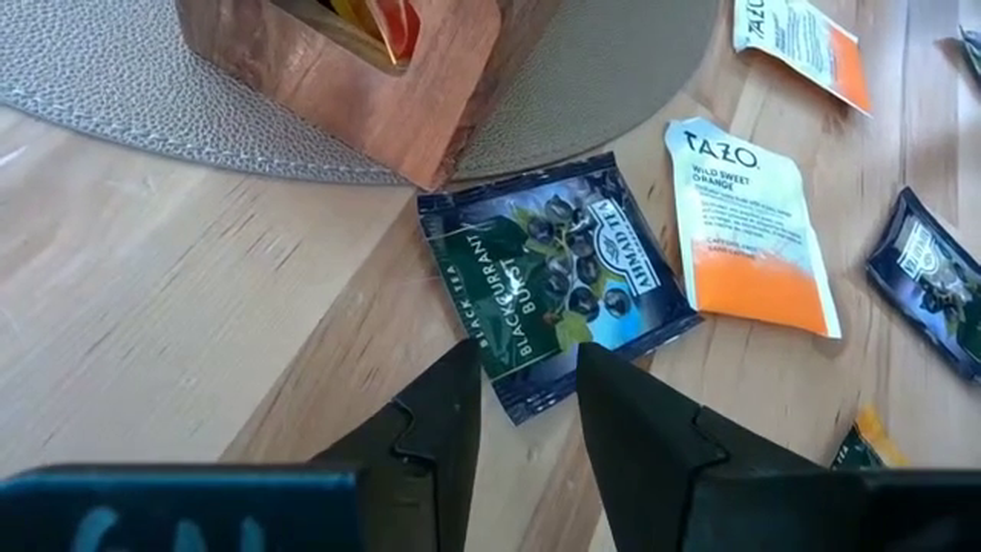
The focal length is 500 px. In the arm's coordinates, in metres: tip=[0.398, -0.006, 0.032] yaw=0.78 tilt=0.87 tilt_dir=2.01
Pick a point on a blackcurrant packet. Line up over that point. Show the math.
Blackcurrant packet: at (555, 282)
Spot straight below the gripper: (499, 391)
Offset right in the picture ≈ 0.016 m
Offset up in the picture ≈ 0.033 m
Picture right, in the arm's axes = (cos(yaw), sin(yaw)) = (cos(0.78), sin(0.78)) = (0.711, 0.703)
Picture up, in the arm's axes = (-sin(yaw), cos(yaw)) = (-0.703, 0.711)
Move = offset right × picture right + offset up × picture up = 0.016 × (0.711, 0.703) + 0.033 × (-0.703, 0.711) = (-0.012, 0.035) m
Goal = tip + move = (0.398, -0.006) + (-0.012, 0.035) = (0.386, 0.029) m
Distance to move = √((-0.012)² + 0.035²) = 0.037 m
Lined up before the move (within 0.02 m)? 0.037 ≥ 0.02, so no
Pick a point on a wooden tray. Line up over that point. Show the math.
Wooden tray: at (402, 92)
Spot straight below the gripper: (499, 391)
Offset right in the picture ≈ -0.038 m
Offset up in the picture ≈ 0.060 m
Picture right, in the arm's axes = (cos(yaw), sin(yaw)) = (cos(0.78), sin(0.78)) = (0.711, 0.703)
Picture up, in the arm's axes = (-sin(yaw), cos(yaw)) = (-0.703, 0.711)
Move = offset right × picture right + offset up × picture up = -0.038 × (0.711, 0.703) + 0.060 × (-0.703, 0.711) = (-0.069, 0.016) m
Goal = tip + move = (0.398, -0.006) + (-0.069, 0.016) = (0.329, 0.010) m
Distance to move = √((-0.069)² + 0.016²) = 0.071 m
Lined up before the move (within 0.02 m)? 0.071 ≥ 0.02, so no
